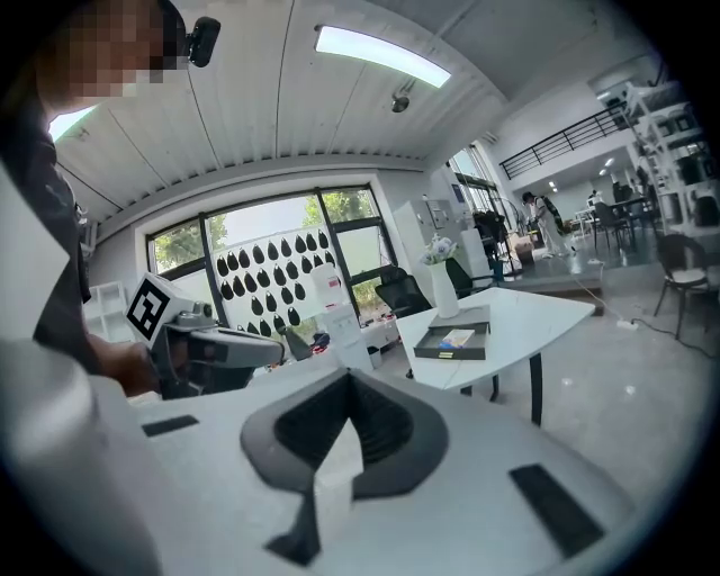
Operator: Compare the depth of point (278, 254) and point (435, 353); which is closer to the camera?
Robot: point (435, 353)
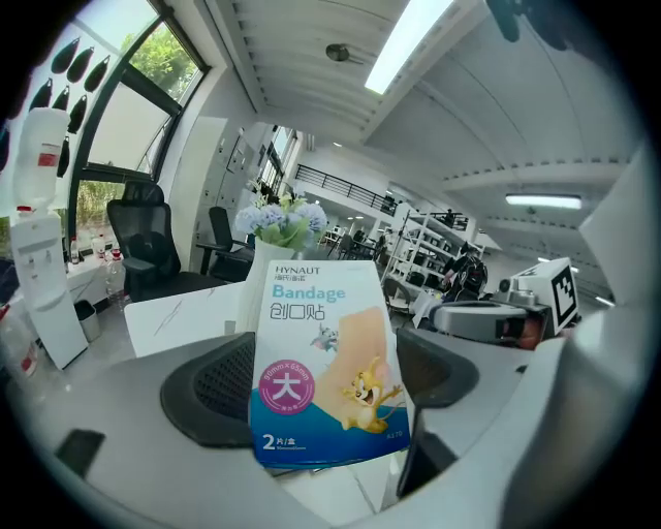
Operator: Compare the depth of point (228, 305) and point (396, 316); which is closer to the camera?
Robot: point (228, 305)
